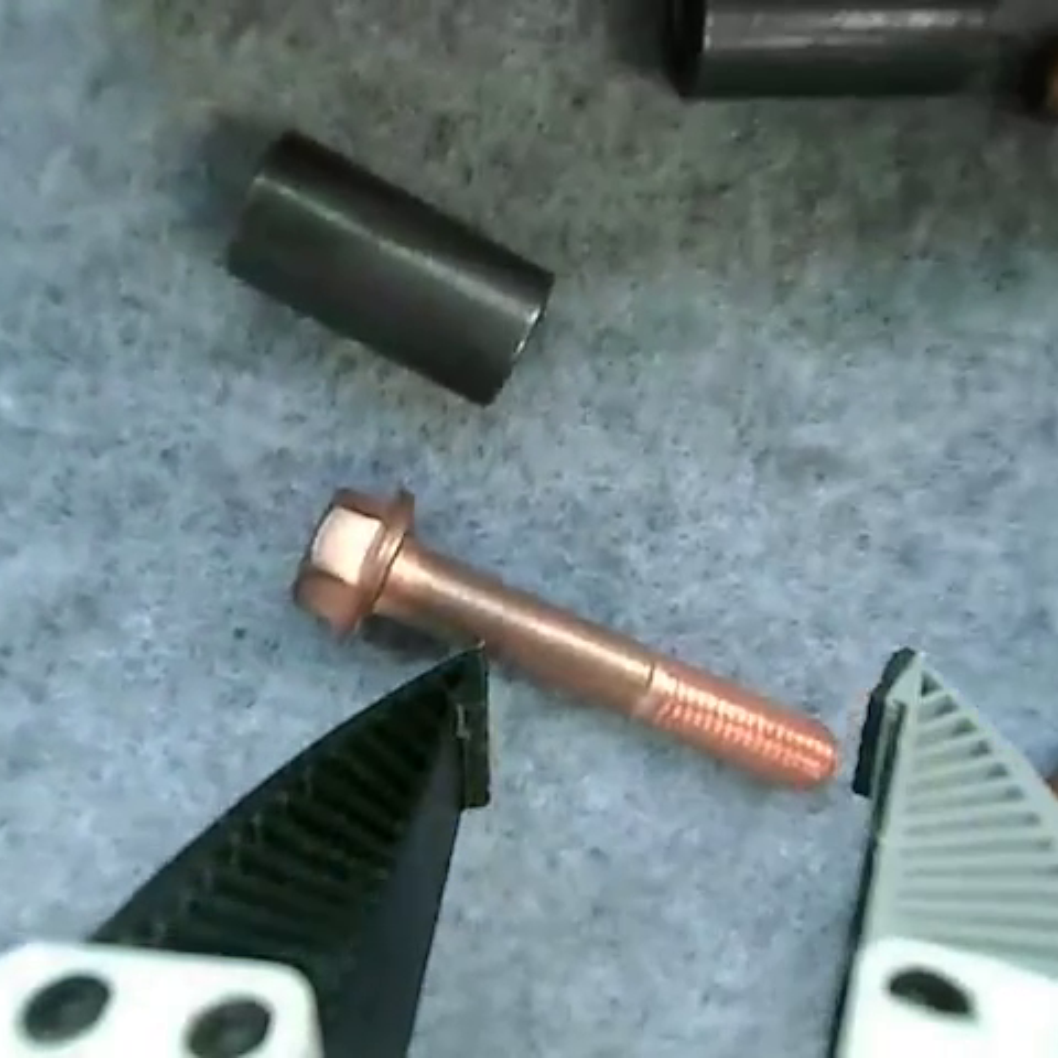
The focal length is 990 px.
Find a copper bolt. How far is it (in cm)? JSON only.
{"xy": [560, 646], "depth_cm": 12.4}
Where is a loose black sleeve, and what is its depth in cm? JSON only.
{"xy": [391, 267], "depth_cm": 10.9}
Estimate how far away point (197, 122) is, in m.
0.12
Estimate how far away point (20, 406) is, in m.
0.12
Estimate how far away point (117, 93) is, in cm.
11.7
